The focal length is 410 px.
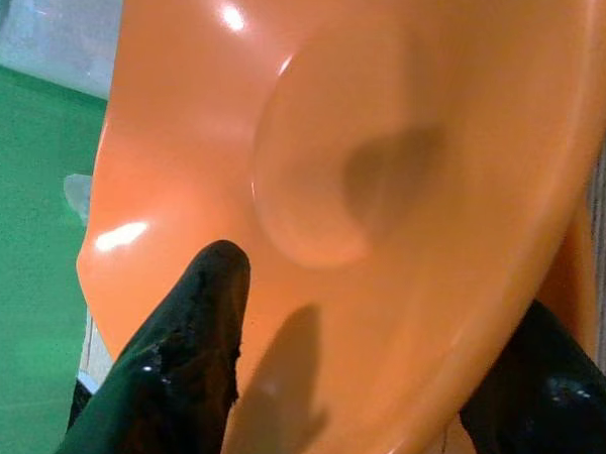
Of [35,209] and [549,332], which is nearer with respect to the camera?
[549,332]

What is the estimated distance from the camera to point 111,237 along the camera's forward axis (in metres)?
0.188

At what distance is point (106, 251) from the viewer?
0.188 m

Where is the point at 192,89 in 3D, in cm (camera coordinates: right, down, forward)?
(-4.8, -6.0, 17.8)

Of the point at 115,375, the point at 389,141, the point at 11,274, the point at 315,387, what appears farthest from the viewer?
the point at 11,274

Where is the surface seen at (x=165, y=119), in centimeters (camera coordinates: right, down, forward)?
(-6.1, -4.8, 18.2)

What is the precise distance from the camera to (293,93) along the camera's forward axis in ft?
0.523

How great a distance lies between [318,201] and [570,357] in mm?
92

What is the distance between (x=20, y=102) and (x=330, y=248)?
0.952ft

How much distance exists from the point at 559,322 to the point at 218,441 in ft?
0.203

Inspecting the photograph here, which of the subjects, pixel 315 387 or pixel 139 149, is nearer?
pixel 315 387

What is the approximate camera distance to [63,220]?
1.088ft

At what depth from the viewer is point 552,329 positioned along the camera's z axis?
0.066 metres

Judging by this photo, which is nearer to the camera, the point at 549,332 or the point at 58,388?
the point at 549,332

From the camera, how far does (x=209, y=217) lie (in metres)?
0.177

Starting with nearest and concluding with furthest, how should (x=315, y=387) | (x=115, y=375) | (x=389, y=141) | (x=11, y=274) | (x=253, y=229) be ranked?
1. (x=115, y=375)
2. (x=315, y=387)
3. (x=389, y=141)
4. (x=253, y=229)
5. (x=11, y=274)

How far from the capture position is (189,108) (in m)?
0.180

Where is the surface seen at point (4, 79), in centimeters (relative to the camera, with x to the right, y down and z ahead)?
(-21.2, -10.5, 29.2)

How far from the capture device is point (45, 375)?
347 mm

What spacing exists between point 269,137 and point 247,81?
0.026 metres

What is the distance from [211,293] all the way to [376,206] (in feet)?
0.207

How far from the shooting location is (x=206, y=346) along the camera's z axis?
0.065m

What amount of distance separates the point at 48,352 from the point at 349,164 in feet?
1.107
